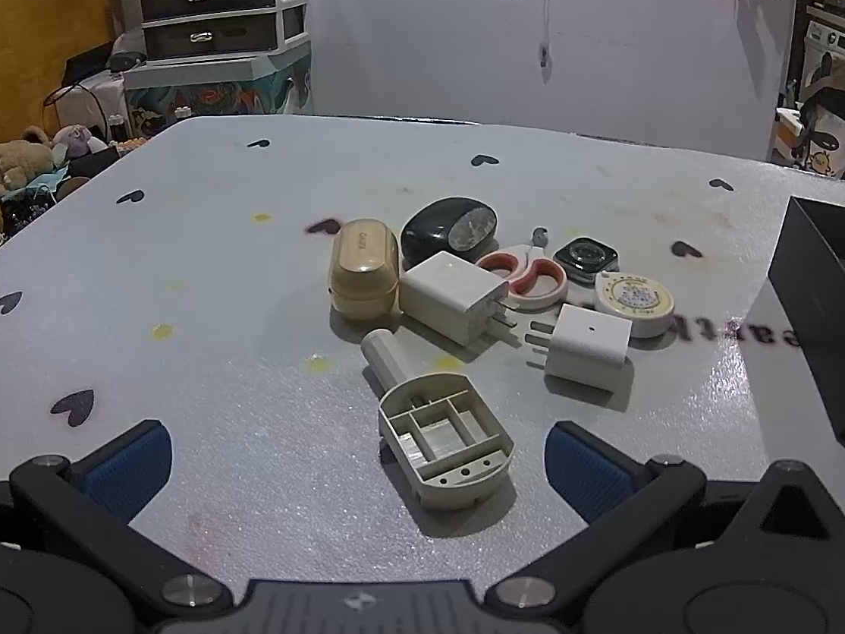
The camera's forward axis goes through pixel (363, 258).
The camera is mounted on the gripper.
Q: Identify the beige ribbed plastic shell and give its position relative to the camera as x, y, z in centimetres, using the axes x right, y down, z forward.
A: (3.9, 6.6, 24.7)
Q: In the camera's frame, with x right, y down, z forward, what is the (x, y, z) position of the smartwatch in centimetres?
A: (15.2, -2.2, 36.0)
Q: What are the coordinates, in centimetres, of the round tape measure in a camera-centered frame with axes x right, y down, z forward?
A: (16.8, 0.3, 31.3)
